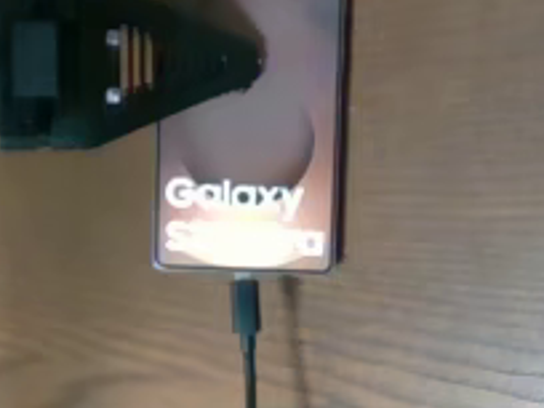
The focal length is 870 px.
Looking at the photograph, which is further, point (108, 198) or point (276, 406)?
point (108, 198)

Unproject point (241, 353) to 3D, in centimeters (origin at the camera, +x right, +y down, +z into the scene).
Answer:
(-1.4, 7.1, 41.2)

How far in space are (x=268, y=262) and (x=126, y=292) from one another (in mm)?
118

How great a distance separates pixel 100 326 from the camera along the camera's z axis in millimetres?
479

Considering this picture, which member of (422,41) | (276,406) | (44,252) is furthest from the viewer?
(44,252)

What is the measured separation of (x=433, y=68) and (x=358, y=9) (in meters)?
0.044

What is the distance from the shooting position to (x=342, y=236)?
37.1cm

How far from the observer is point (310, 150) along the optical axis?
0.363 meters

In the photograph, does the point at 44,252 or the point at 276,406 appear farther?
the point at 44,252

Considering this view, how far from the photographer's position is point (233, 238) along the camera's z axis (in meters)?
0.375

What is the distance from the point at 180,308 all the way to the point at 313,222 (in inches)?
4.12

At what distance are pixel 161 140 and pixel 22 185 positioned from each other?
0.174m

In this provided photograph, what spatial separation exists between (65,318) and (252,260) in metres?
0.170

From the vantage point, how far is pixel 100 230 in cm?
47.3

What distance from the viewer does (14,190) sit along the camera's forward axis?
20.57 inches

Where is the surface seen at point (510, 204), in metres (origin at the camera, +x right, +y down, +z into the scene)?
(0.089, 0.000, 0.321)

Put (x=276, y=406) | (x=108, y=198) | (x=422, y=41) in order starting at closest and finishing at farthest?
(x=422, y=41)
(x=276, y=406)
(x=108, y=198)

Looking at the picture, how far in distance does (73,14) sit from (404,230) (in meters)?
0.153

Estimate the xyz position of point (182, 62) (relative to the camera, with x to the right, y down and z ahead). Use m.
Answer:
(-0.035, -0.056, 0.342)

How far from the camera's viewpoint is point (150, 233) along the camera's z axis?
44.8cm

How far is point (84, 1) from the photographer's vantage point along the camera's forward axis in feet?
1.032

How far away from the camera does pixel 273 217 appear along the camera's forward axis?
0.370 meters
